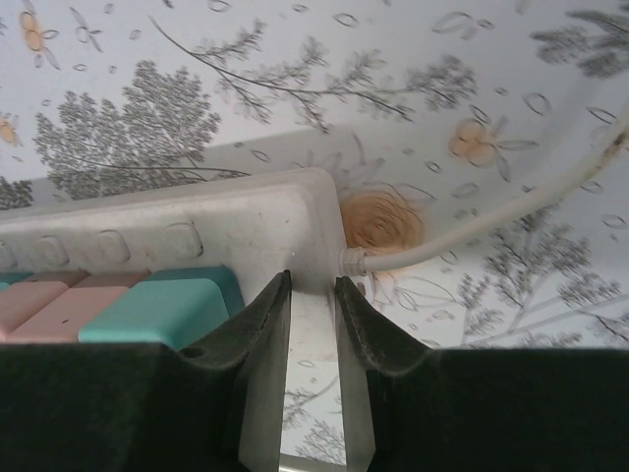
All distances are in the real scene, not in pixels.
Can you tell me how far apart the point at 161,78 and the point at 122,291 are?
0.309ft

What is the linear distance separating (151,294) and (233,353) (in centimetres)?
8.7

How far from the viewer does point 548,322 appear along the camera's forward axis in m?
0.154

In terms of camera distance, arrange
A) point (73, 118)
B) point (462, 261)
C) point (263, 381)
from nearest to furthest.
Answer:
point (263, 381) → point (462, 261) → point (73, 118)

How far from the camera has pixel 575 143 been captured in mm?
127

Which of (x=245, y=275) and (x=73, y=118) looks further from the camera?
(x=73, y=118)

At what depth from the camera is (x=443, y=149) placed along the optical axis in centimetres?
14.2

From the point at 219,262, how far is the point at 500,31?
13.0 centimetres

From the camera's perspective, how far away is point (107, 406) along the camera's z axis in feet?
0.102

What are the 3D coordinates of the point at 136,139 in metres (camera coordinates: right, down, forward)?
(-0.088, -0.046, 0.188)

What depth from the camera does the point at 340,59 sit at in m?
0.142

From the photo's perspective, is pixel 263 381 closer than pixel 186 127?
Yes

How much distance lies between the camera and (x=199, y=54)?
160 mm

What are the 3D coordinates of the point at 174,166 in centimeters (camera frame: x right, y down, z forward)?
(-6.8, -3.3, 18.6)

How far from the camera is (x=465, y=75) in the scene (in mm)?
130

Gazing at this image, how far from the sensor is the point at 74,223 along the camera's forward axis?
17.7 cm

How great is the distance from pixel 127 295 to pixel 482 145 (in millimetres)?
146

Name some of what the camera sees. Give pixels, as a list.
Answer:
- cable (491, 221)
